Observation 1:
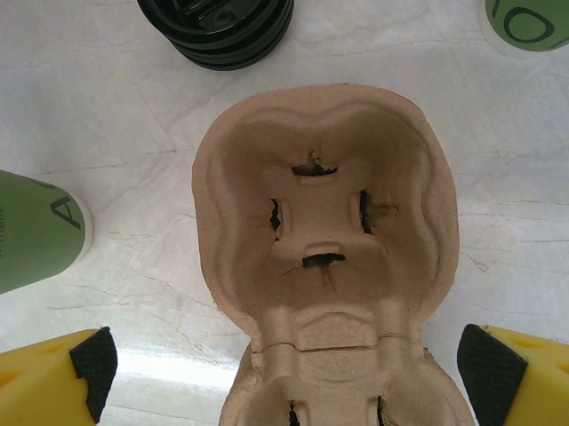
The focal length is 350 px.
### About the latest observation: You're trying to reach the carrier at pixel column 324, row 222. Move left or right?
Right, that's it.

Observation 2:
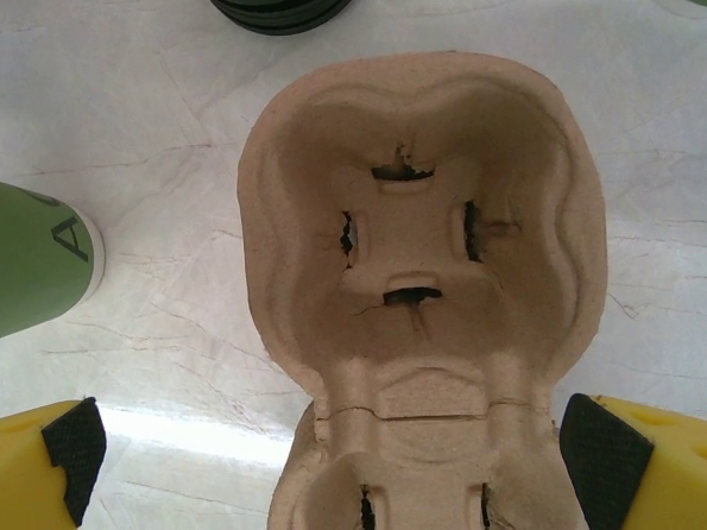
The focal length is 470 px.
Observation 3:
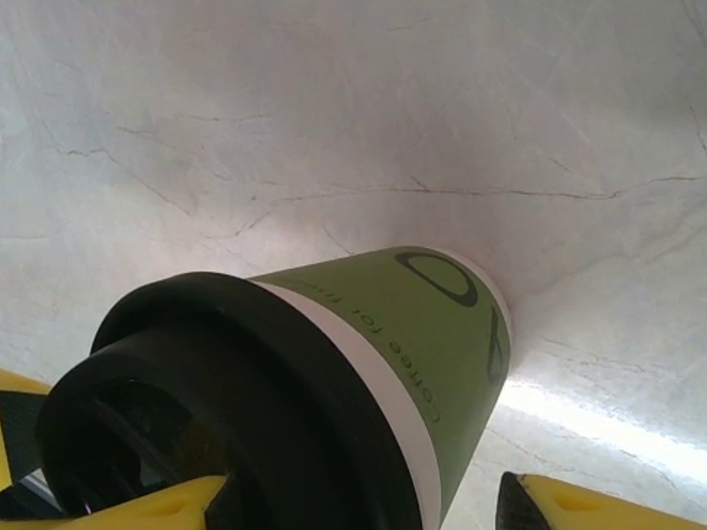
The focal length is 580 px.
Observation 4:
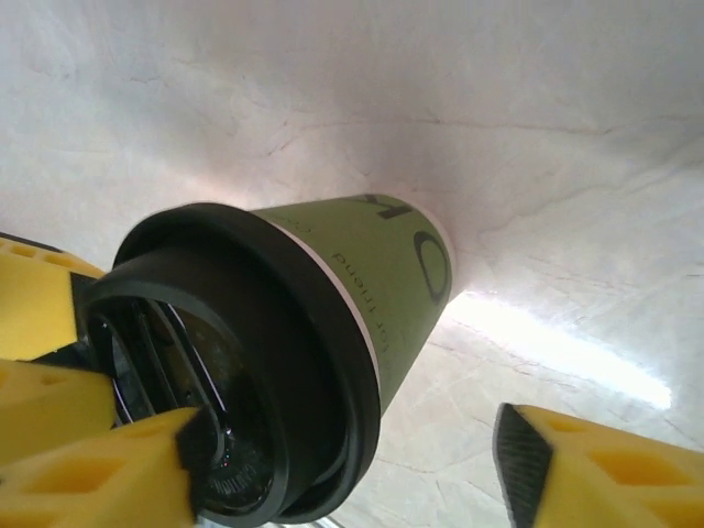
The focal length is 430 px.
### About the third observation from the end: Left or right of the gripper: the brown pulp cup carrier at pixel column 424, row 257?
Confirmed: right.

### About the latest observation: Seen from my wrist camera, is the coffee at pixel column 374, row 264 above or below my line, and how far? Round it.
Moving 1 in up aligns it.

